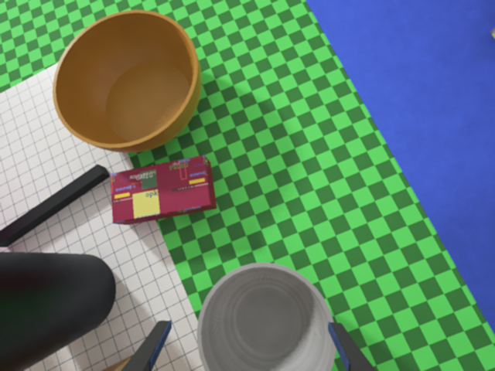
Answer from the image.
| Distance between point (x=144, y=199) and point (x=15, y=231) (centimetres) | 12.9 cm |
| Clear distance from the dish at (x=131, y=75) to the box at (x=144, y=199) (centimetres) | 1.3 cm |
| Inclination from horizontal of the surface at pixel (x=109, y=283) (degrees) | 86 deg |
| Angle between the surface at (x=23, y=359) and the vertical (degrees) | 2 deg |
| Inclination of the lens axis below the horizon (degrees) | 77 deg |
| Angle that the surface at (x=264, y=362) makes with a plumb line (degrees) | 48 deg |
